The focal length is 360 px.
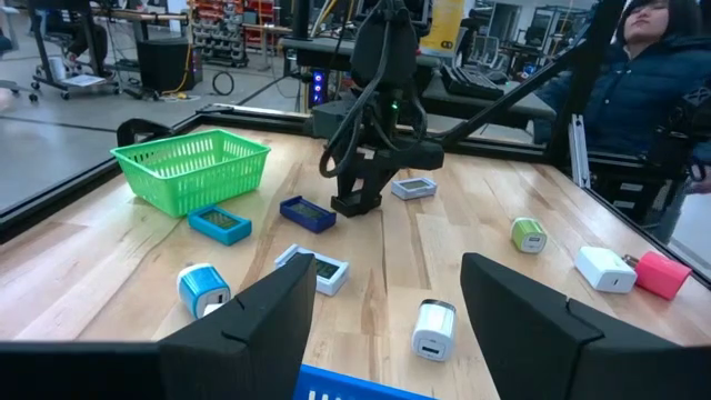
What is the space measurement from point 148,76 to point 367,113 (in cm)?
419.3

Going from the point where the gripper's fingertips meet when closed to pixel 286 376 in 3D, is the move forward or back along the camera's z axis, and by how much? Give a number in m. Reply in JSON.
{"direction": "back", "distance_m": 0.032}

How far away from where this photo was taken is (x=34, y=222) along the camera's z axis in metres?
0.361

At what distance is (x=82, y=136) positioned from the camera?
2.844 m

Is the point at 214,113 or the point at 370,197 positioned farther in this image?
the point at 214,113

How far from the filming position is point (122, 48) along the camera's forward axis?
3977 millimetres

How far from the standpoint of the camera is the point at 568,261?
41.5cm

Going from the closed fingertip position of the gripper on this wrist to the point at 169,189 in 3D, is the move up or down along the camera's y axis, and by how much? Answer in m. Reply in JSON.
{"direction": "up", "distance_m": 0.034}

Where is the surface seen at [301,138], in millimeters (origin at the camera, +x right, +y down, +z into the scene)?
(-113, -129, 714)

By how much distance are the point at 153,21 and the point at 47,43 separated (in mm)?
1059

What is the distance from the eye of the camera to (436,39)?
3.521ft

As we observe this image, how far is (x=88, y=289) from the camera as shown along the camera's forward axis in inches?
11.57

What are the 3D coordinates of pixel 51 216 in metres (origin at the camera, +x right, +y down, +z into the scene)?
(-0.326, 0.014, 0.378)

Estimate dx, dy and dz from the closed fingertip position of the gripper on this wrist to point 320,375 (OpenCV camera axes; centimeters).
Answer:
(-3.0, 6.9, 7.5)

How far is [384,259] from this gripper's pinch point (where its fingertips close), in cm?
27.4

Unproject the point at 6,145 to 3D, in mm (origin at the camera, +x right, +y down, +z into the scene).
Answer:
(-2521, -417, 2549)

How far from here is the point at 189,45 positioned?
148.97 inches

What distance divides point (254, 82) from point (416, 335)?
4.758m

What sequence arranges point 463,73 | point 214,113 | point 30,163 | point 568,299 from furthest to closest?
1. point 30,163
2. point 463,73
3. point 214,113
4. point 568,299

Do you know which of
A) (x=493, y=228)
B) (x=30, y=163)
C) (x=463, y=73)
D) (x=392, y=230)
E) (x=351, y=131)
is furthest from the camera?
(x=30, y=163)

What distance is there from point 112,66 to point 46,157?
1.887m

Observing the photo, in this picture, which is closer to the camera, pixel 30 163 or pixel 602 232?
pixel 602 232

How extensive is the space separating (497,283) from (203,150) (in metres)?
0.502

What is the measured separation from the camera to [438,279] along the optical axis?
360 mm

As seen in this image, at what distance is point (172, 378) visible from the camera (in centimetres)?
3.8

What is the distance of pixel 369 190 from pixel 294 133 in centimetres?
34.5

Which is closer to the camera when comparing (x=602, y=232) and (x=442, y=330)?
(x=442, y=330)
